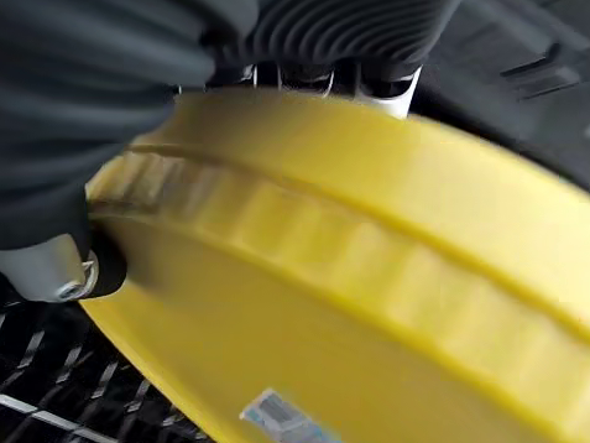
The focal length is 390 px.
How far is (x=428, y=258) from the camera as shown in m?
0.070

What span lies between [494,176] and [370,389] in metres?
0.056

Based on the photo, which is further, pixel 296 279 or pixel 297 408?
pixel 297 408

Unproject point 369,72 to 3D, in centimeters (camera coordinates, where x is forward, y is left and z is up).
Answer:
(10.4, -1.9, 3.9)

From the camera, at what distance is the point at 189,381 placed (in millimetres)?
177

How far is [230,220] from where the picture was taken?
7.8 centimetres

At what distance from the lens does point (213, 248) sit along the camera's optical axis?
0.080 meters

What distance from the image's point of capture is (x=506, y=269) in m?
0.068

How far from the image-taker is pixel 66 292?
9.4cm

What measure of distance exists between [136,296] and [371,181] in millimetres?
102

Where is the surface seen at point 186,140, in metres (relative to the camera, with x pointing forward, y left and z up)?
(0.086, 0.025, 0.018)

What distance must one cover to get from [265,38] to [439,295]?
0.193ft

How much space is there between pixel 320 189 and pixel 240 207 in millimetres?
17

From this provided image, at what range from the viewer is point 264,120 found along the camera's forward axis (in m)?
0.084

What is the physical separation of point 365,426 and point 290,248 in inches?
2.91

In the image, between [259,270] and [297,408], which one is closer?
[259,270]

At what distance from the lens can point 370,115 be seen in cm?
8.0

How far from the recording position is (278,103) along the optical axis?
0.283 ft

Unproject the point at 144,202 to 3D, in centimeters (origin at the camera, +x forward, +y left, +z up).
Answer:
(8.8, 3.5, 0.4)
